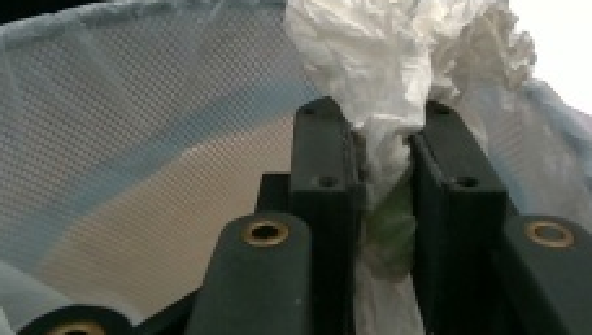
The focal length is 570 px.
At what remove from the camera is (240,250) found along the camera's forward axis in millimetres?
69

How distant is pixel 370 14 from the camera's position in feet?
0.351

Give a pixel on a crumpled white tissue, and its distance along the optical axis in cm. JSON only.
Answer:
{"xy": [403, 61], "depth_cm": 10.1}

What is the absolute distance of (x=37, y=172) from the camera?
0.258 m

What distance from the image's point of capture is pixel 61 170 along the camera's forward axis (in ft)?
0.881

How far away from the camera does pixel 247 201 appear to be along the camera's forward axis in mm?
325

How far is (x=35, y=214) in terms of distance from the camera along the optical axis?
265 mm

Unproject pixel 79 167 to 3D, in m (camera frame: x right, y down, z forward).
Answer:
(-0.103, -0.001, 0.277)

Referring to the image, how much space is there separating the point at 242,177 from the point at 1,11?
1.069 metres

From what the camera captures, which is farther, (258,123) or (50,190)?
(258,123)

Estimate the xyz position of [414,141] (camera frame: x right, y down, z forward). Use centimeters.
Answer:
(1.9, -0.4, 9.1)

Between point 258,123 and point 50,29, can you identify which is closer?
point 50,29

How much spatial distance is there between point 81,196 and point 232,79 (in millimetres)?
94

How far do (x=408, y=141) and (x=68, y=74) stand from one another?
0.203 m

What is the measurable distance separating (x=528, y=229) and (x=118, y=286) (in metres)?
0.286

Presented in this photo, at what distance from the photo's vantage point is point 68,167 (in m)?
0.271

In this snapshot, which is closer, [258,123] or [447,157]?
[447,157]

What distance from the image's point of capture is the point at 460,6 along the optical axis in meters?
0.111
